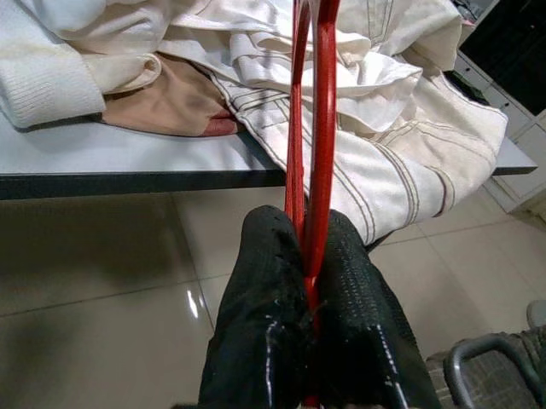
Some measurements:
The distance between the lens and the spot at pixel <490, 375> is 0.645 m.
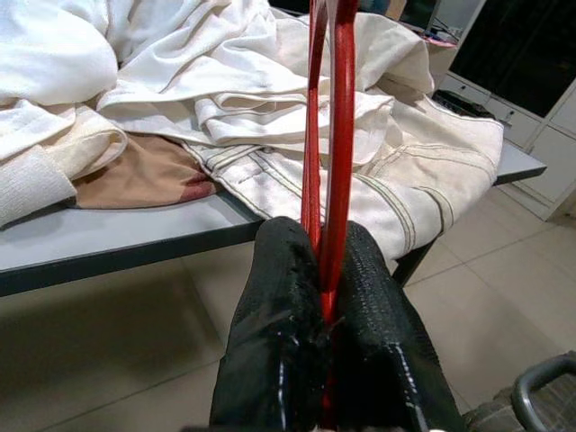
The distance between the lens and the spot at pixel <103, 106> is 0.237 m.
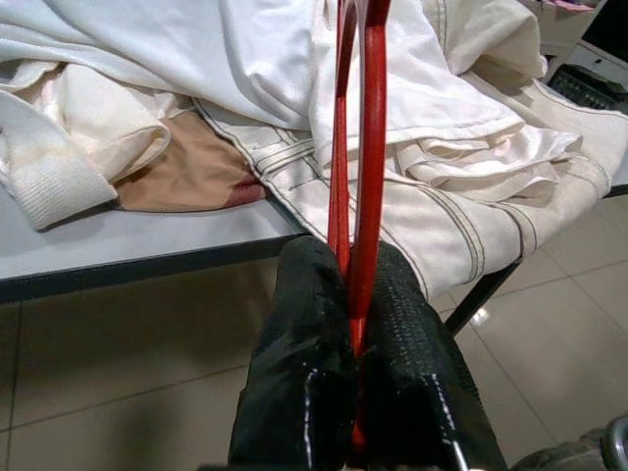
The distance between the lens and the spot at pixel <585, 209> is 0.305 m.
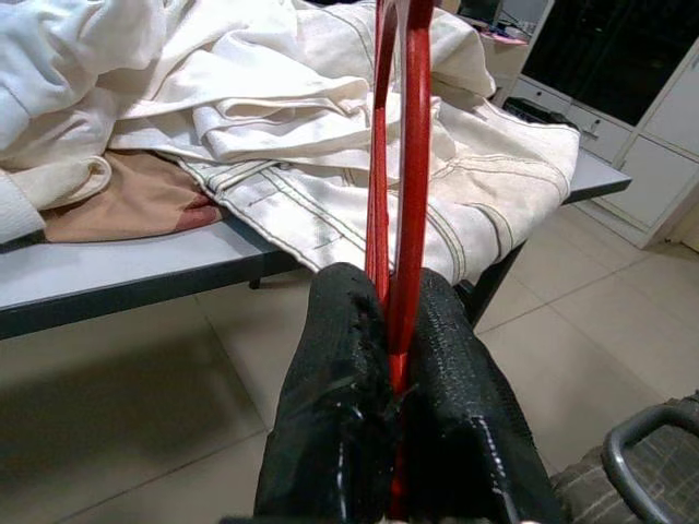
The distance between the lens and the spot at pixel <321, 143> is 0.263 m.
